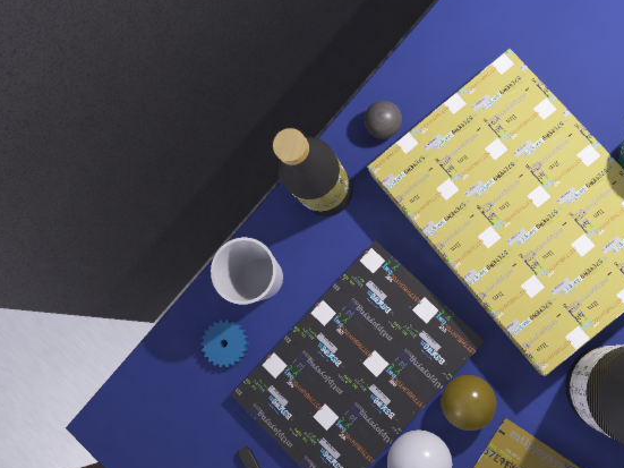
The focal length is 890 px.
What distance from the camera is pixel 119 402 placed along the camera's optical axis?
1.020 metres

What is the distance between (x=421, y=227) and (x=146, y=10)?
39.8 centimetres

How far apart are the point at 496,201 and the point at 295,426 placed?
1.065 ft

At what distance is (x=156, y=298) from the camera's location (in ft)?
5.806

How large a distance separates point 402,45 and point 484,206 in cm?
22.5

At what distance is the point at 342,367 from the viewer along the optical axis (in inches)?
38.15

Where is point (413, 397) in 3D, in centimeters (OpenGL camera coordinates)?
(10.9, -17.4, -95.3)

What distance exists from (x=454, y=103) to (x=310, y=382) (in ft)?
1.113

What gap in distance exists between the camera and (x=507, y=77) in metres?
0.939

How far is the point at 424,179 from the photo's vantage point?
3.082 feet

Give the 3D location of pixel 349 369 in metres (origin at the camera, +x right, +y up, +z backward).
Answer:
(0.041, -0.147, -0.967)

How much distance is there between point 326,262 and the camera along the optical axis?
3.289 feet

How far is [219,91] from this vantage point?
4.309 ft

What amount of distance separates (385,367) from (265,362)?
0.434 feet

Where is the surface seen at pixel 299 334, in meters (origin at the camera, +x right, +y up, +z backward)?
(-0.014, -0.111, -0.981)

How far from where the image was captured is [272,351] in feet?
3.227

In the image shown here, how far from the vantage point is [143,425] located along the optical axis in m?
1.012
